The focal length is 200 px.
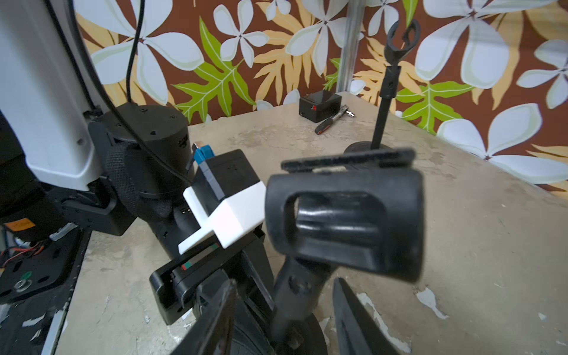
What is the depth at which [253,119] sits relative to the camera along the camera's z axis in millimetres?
571

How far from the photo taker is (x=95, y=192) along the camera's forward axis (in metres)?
0.182

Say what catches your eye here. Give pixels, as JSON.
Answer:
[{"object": "clip holder", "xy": [344, 221]}]

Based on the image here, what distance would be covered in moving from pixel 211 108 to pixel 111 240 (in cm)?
41.9

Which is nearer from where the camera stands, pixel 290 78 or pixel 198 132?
pixel 198 132

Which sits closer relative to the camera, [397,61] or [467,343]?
[467,343]

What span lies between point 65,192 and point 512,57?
2.253 feet

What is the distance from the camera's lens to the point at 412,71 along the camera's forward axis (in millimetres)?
531

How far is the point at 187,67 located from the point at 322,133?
1.266ft

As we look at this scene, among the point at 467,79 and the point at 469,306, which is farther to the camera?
the point at 467,79

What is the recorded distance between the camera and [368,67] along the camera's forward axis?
0.654 metres

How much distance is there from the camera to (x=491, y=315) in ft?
0.701

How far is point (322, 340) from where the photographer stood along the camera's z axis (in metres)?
0.176

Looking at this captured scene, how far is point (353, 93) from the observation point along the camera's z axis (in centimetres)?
74.3

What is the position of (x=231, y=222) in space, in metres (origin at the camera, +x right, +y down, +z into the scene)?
(-0.028, 0.023, 0.109)

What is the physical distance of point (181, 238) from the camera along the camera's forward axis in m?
0.179

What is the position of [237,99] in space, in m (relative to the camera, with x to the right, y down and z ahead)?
(-0.143, -0.226, 0.622)

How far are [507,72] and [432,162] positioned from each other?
20.0 cm
